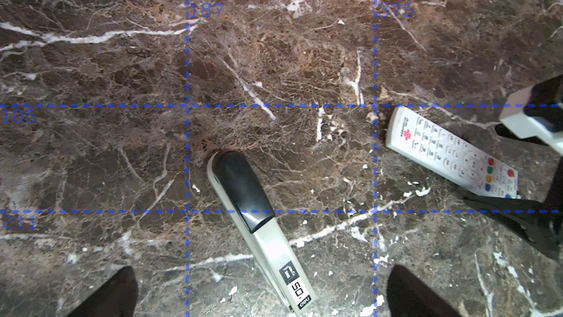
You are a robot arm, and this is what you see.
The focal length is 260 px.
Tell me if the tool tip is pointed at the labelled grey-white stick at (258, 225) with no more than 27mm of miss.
No
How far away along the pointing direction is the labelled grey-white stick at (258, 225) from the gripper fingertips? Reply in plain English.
Along the tool axis, the labelled grey-white stick at (258, 225) sits beyond the tool tip by 92mm.
